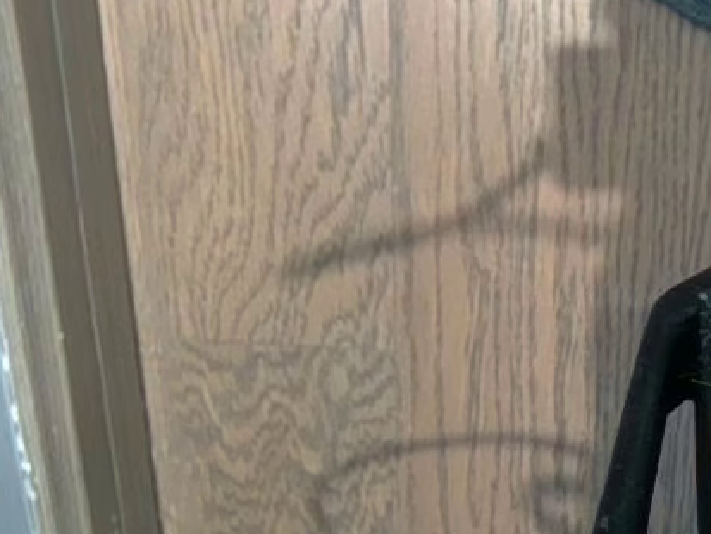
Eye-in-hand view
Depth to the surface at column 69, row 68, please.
47.3 cm
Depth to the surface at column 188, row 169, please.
50.9 cm
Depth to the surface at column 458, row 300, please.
50.2 cm
